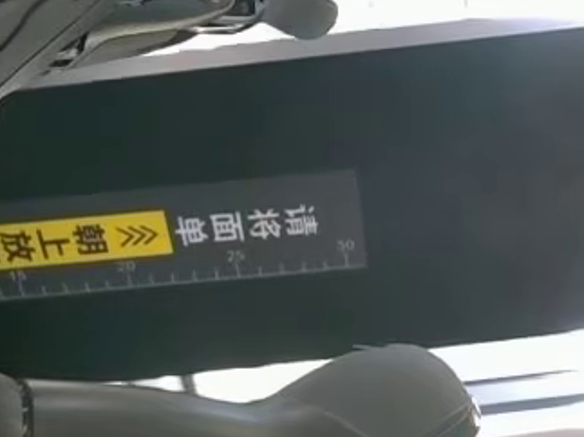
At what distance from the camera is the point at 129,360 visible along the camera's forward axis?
351mm

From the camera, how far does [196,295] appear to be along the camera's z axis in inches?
13.09

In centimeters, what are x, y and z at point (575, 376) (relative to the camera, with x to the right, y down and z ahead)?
(55.2, 30.8, 148.2)

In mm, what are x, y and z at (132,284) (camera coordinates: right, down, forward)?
(-63, 26, 333)

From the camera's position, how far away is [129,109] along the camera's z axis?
29.7 centimetres

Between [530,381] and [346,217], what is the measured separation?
4.241 ft

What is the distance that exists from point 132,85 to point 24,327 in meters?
0.121

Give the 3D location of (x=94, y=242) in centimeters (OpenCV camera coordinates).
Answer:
(-7.7, 0.9, 32.5)

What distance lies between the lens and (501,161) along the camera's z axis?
288mm

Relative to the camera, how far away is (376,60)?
0.278 meters

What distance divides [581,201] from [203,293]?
0.157 meters

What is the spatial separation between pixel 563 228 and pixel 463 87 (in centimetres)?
7.1

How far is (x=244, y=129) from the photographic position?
0.296m

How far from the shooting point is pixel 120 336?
34.6 centimetres

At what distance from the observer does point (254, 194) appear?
30.8 cm

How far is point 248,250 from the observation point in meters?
0.320

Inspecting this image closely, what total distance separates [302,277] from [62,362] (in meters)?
0.113
